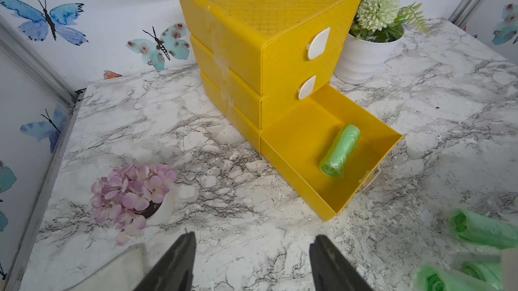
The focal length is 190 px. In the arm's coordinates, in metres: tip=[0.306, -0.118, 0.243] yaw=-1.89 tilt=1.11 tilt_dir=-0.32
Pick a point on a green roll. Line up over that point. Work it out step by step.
Green roll: at (348, 136)
Spot straight below the gripper: (252, 271)
Offset right in the image ≈ 0.176 m
Offset up in the image ≈ 0.187 m
Image right, in the arm's axes = (cos(yaw), sin(yaw)) = (cos(-1.89), sin(-1.89)) = (-0.314, -0.949)
Image up, in the arm's axes = (-sin(yaw), cos(yaw)) = (0.949, -0.314)
Move = offset right × image right + offset up × image up = 0.176 × (-0.314, -0.949) + 0.187 × (0.949, -0.314) = (0.122, -0.226) m
Goal = tip + move = (0.306, -0.118) + (0.122, -0.226) = (0.428, -0.344) m
Distance to move = √(0.122² + (-0.226)²) = 0.257 m
Already lined up (within 0.02 m)? 0.257 ≥ 0.02, so no
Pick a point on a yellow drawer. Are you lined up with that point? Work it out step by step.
Yellow drawer: at (260, 5)
Spot straight below the gripper: (252, 271)
Offset right in the image ≈ 0.015 m
Offset up in the image ≈ 0.252 m
Image right, in the arm's axes = (cos(yaw), sin(yaw)) = (cos(-1.89), sin(-1.89)) = (-0.314, -0.949)
Image up, in the arm's axes = (-sin(yaw), cos(yaw)) = (0.949, -0.314)
Move = offset right × image right + offset up × image up = 0.015 × (-0.314, -0.949) + 0.252 × (0.949, -0.314) = (0.234, -0.093) m
Goal = tip + move = (0.306, -0.118) + (0.234, -0.093) = (0.540, -0.211) m
Distance to move = √(0.234² + (-0.093)²) = 0.252 m
Lined up (within 0.02 m)? 0.252 ≥ 0.02, so no
